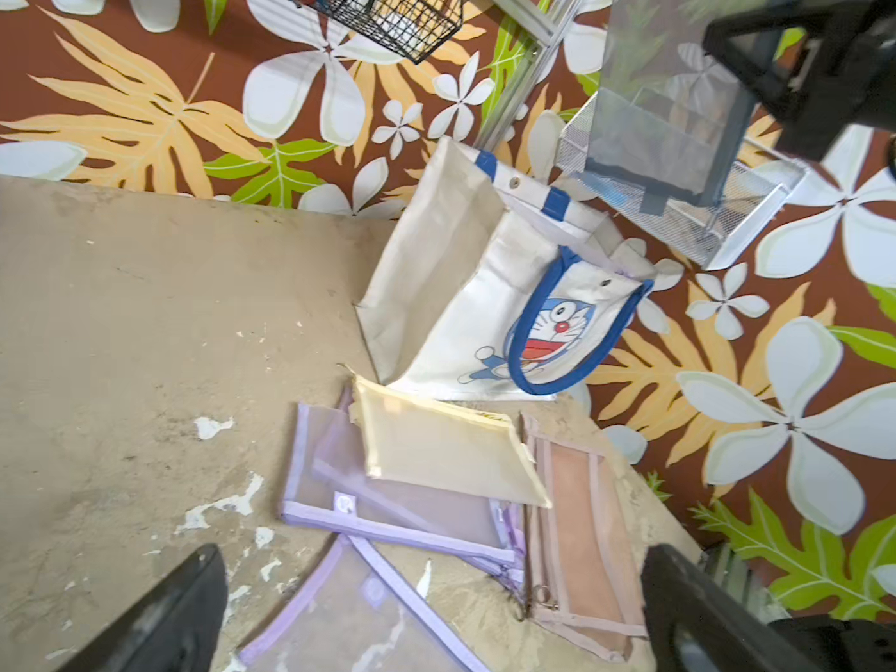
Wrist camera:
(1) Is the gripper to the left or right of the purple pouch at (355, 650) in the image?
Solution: right
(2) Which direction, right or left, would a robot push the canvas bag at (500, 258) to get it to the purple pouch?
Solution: left
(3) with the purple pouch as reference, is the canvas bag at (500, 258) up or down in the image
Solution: up
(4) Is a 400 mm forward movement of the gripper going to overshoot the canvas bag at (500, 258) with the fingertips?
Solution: yep
